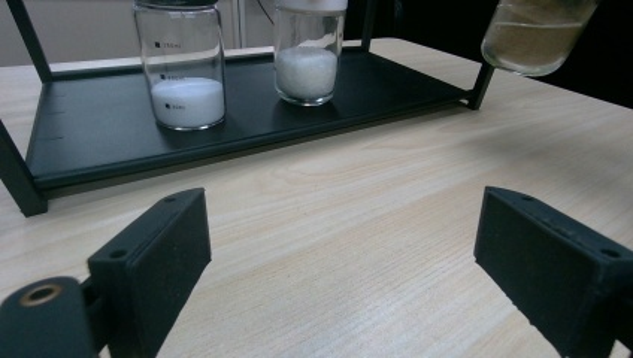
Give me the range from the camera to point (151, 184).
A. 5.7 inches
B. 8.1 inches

B

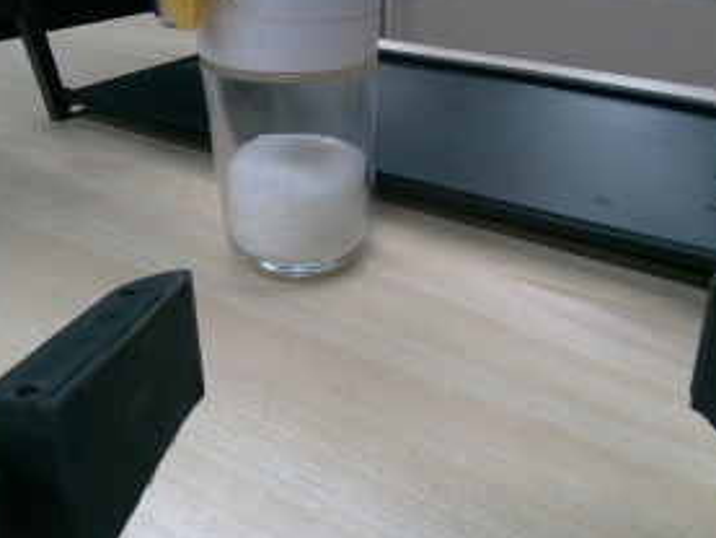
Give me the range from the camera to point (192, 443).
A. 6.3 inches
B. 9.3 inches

A

